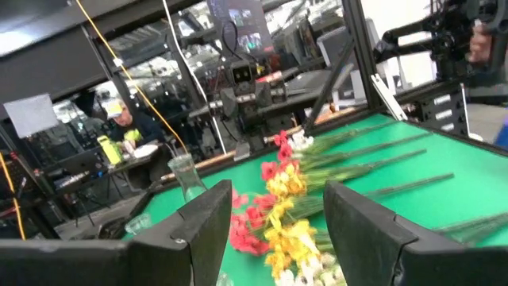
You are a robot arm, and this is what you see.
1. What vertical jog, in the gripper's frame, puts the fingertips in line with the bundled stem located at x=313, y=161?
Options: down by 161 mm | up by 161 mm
down by 161 mm
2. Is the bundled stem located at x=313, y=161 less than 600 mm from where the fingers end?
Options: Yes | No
Yes
